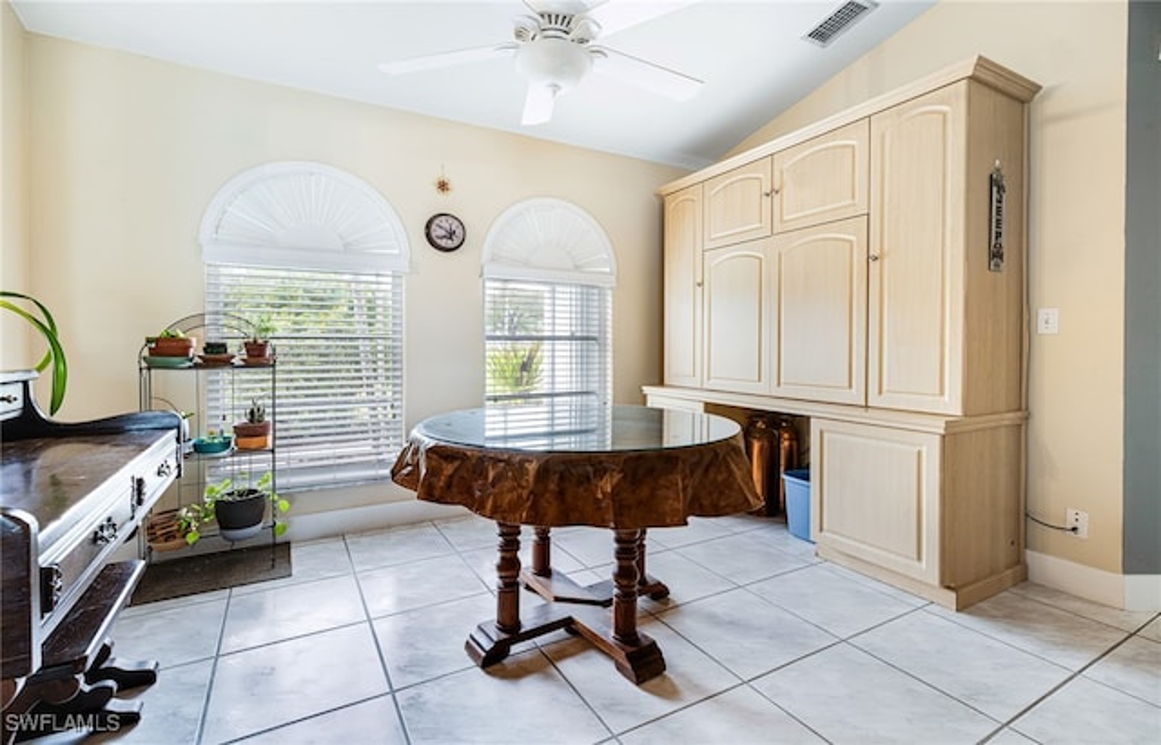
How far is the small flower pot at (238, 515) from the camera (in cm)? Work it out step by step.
Edge pixels: (214, 513), (267, 513)
True span ~ 27.5 cm
Apparent span = 267 - 214 = 53 px
Focal length ~ 540 px
Depth = focal length * true span / apparent span = 540 * 27.5 / 53 = 280.2 cm
